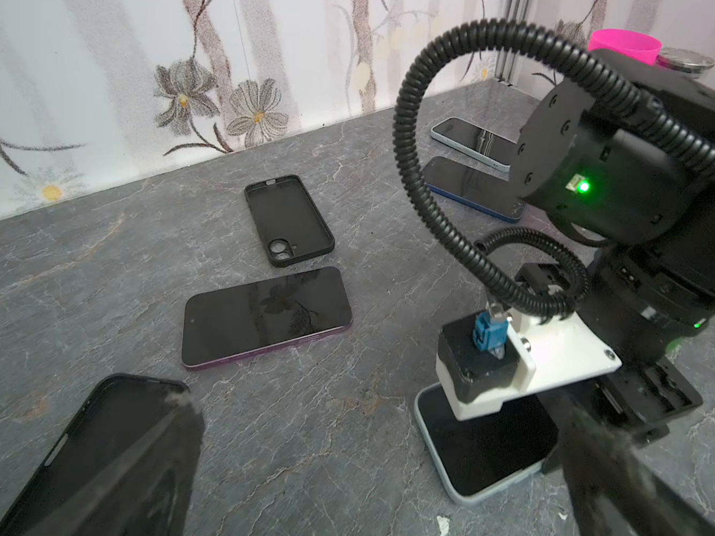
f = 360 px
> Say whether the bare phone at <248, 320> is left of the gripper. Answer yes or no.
yes
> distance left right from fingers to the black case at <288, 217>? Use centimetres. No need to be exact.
left by 11
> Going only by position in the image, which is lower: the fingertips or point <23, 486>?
point <23, 486>
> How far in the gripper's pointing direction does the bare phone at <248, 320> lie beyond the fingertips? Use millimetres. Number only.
191
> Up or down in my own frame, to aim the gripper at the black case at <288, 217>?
down
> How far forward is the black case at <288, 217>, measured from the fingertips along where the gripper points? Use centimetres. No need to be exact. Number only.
33
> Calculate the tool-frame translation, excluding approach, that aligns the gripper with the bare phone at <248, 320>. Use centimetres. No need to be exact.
left by 12; down by 14
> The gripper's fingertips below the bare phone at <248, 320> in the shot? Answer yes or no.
yes
